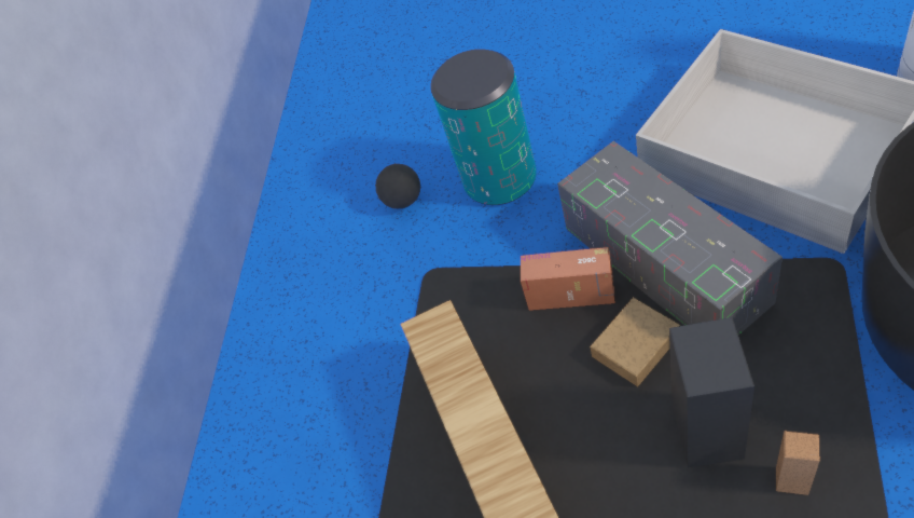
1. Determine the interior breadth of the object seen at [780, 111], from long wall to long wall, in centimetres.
13.2
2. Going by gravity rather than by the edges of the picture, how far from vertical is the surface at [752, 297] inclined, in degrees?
0
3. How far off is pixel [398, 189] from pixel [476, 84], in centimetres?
12.6
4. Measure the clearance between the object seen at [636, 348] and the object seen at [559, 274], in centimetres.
1.4
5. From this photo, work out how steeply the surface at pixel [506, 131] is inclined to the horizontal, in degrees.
90
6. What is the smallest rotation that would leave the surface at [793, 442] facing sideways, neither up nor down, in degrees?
90
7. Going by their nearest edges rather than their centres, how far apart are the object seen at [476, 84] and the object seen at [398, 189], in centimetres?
3.5
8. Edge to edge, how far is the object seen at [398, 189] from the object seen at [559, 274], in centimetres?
13.5
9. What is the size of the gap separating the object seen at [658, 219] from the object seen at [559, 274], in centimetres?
0.7
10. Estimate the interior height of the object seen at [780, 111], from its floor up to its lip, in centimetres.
4.4
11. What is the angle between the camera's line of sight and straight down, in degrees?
38
